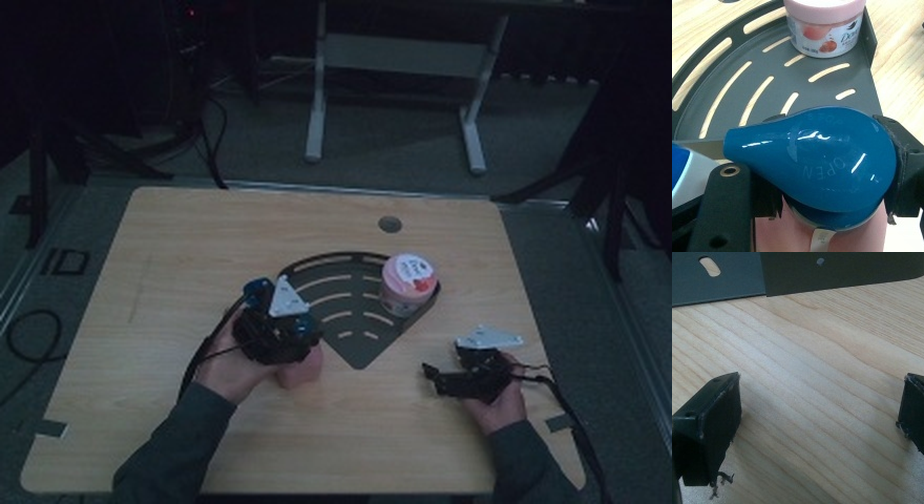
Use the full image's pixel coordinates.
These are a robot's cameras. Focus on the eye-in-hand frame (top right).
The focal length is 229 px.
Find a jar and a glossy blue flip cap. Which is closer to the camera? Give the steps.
Jar: at (826, 26), depth ≈ 24.4 cm
Glossy blue flip cap: at (821, 157), depth ≈ 7.3 cm
Depths: 7.3 < 24.4
Closer to the camera: glossy blue flip cap
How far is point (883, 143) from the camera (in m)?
0.077
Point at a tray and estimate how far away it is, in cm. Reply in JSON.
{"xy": [742, 83], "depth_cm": 27.4}
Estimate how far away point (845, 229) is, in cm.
8.3
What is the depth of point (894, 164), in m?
0.076
